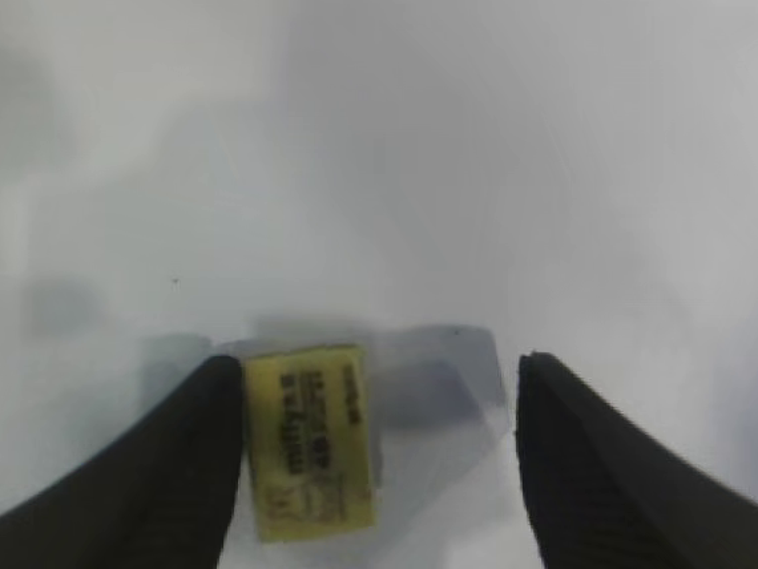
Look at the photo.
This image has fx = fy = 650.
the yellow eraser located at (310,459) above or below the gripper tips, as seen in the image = below
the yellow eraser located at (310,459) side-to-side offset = 1.3 centimeters left
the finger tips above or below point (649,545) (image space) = above
